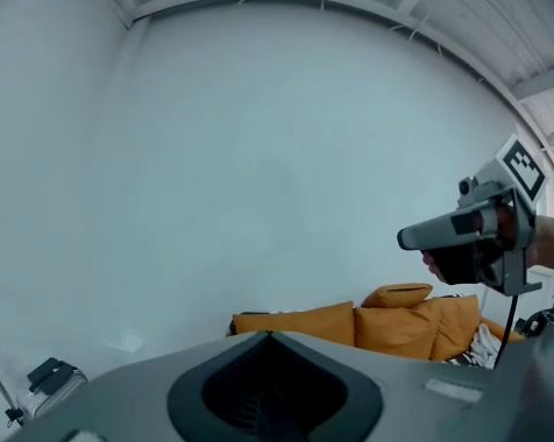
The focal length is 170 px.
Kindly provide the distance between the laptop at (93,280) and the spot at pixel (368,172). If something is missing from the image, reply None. None
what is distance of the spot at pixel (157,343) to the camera 0.808 meters
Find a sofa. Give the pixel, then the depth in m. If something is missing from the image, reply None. (404,327), 0.646 meters
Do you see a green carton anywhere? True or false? false
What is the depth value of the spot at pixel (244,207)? 0.855 meters
